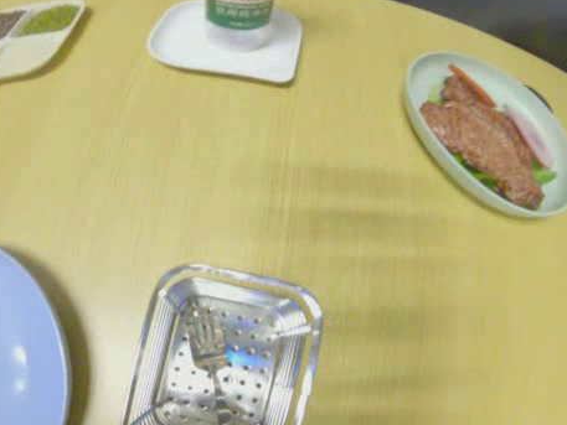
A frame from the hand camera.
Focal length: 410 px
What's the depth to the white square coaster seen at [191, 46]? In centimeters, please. 35.8 cm
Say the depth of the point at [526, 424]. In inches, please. 10.4 in
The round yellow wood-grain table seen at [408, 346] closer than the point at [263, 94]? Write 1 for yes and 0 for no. 1
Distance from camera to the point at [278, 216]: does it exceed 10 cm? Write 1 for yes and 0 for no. 1
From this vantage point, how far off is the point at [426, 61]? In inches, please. 14.2 in
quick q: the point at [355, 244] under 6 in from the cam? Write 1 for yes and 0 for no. 0
